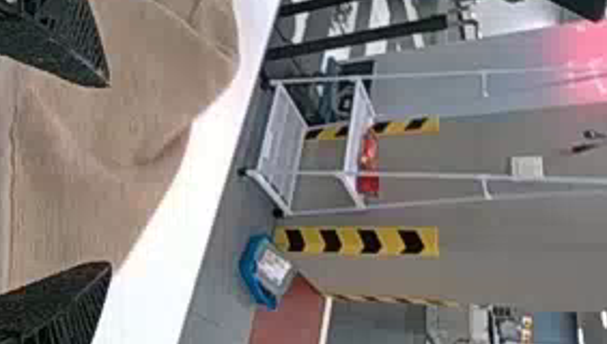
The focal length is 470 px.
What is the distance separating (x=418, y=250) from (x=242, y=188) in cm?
82.5

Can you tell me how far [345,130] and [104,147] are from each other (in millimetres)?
2223

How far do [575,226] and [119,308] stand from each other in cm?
188.6

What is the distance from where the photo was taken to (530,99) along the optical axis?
7.304 ft

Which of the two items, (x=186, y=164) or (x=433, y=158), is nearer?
(x=186, y=164)

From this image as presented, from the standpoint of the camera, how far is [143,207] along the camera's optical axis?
1.264 ft

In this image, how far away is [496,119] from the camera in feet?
7.35

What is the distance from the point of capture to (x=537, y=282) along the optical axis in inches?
84.88

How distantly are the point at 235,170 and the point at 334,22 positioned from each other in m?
1.81

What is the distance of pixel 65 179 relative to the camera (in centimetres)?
32.3

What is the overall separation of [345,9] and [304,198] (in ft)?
6.28

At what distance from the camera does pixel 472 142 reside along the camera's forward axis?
87.16 inches

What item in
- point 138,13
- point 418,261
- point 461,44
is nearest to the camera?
point 138,13

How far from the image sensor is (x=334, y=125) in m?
2.58

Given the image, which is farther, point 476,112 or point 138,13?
point 476,112

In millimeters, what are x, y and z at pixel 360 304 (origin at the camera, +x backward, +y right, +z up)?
(-3627, 435, -1022)

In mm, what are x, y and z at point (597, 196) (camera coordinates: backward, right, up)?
(-1857, 1140, -96)

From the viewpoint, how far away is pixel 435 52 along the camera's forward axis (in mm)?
2688

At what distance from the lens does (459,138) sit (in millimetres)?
2256

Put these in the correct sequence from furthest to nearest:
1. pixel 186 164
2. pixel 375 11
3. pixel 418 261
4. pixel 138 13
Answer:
pixel 375 11 → pixel 418 261 → pixel 186 164 → pixel 138 13

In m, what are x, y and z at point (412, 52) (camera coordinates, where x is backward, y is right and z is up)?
(-2.755, 0.630, 0.698)

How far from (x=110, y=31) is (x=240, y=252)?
1743mm
